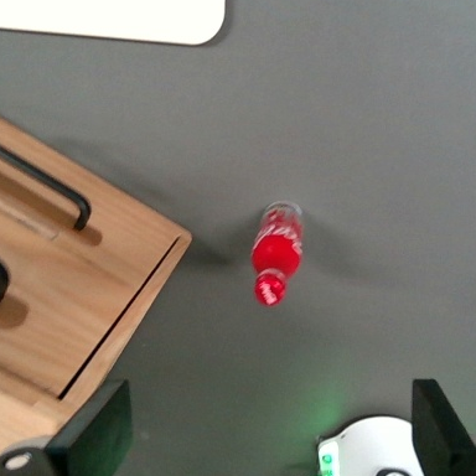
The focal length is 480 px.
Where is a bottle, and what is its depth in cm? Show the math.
Location: (278, 243)
Edge pixels: (252, 254), (301, 254)
Apparent size = 301 − 252 = 49 px
True size ≈ 5.2 cm
Distance = focal length × true size ÷ apparent size = 480 × 5.2 ÷ 49 = 50.9 cm
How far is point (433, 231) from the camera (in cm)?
60.4
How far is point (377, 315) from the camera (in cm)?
65.3
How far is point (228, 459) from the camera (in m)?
0.760
